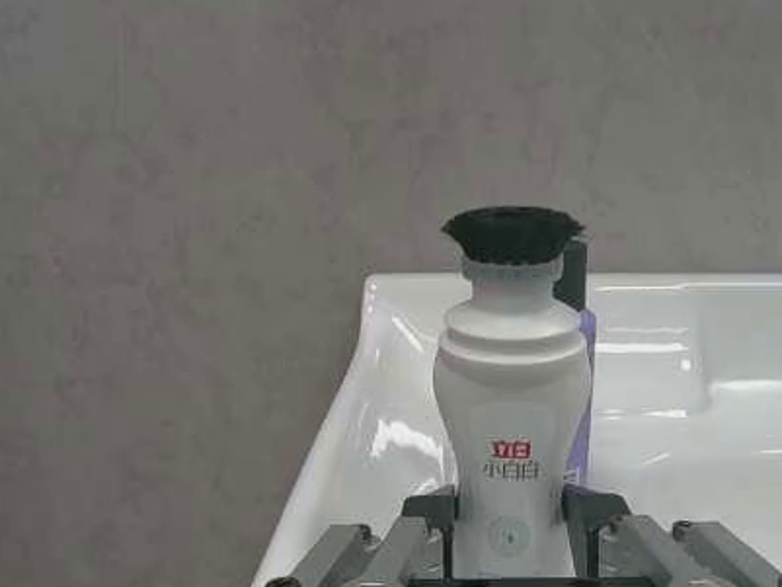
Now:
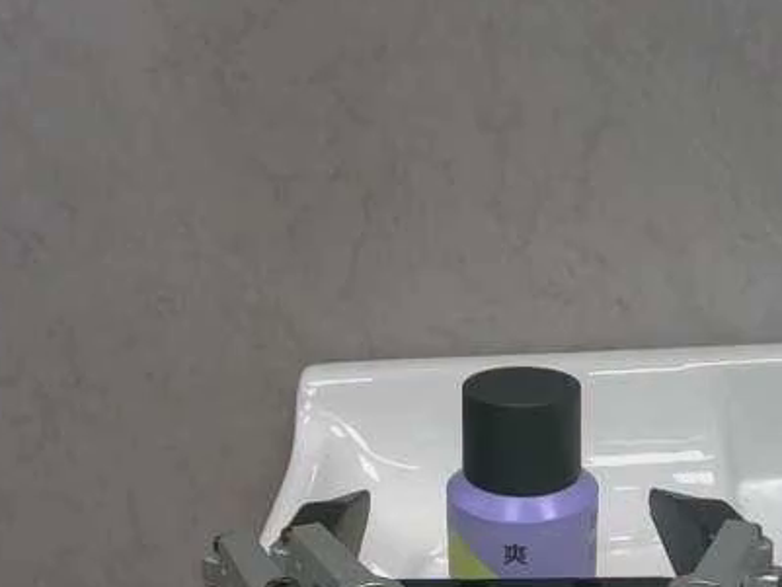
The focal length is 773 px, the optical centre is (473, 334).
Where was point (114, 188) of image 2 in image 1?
[225, 126]
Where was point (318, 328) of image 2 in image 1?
[379, 245]
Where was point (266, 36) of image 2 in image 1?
[352, 10]
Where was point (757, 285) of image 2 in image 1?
[731, 225]
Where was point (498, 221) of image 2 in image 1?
[526, 164]
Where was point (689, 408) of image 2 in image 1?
[671, 317]
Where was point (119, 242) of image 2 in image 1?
[227, 170]
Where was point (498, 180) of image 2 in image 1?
[527, 131]
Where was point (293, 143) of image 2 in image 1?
[368, 96]
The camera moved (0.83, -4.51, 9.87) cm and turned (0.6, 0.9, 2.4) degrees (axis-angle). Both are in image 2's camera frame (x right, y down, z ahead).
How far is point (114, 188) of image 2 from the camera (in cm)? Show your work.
Same point in image 1: (225, 126)
Lens distortion: small
With the camera's turn undone = (225, 126) rotated by (-0.6, -0.9, -2.4) degrees = (204, 144)
Shift in x = 204 - 114 = 90 px
Pixels from centre = 204 - 473 = -269 px
Depth = (focal length * move right - pixels from centre * move ahead) / shift = (773 * 0.83 - (-269) * 9.87) / 90 = (641.59 - (-2655.03)) / 90 = 3296.62 / 90 = 36.6 cm
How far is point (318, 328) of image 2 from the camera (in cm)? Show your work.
Same point in image 1: (379, 245)
Lens distortion: small
With the camera's turn undone = (379, 245) rotated by (-0.6, -0.9, -2.4) degrees = (363, 257)
Shift in y = 257 - 328 = -71 px
Pixels from centre = 257 - 334 = -77 px
Depth = (focal length * move down - pixels from centre * move ahead) / shift = (773 * (-4.51) - (-77) * 9.87) / (-71) = (-3486.23 - (-759.99)) / (-71) = -2726.24 / (-71) = 38.4 cm
